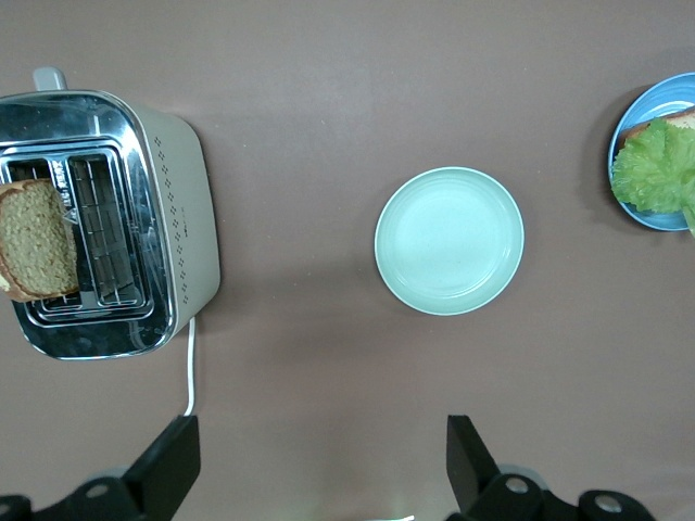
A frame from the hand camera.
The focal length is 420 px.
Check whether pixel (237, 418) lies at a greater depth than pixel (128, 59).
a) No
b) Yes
b
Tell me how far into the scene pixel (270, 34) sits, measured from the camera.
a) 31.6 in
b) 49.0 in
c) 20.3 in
c
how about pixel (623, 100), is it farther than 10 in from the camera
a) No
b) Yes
b
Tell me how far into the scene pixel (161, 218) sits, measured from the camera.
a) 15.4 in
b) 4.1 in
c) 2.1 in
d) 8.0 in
a
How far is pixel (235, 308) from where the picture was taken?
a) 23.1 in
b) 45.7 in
a
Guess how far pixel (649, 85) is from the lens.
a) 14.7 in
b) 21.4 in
b
